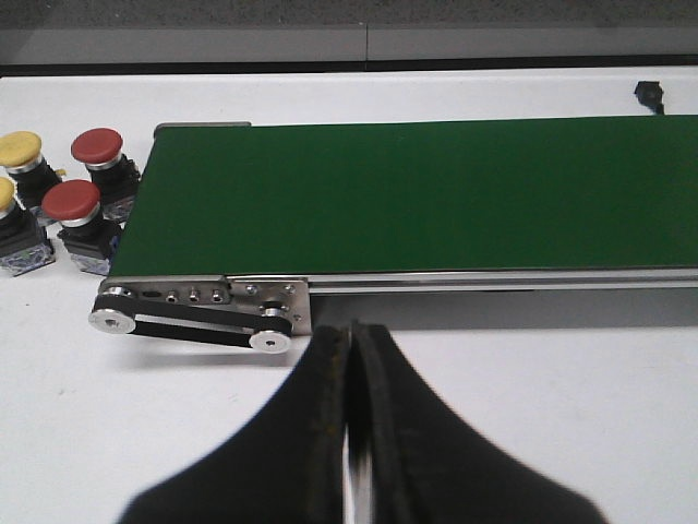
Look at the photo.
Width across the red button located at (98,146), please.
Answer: The width of the red button located at (98,146) is 3.6 cm.
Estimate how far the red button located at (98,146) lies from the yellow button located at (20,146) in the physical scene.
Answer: The distance separating the yellow button located at (20,146) and the red button located at (98,146) is roughly 6.1 cm.
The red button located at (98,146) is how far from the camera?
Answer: The distance between the lens and the red button located at (98,146) is 41.6 cm.
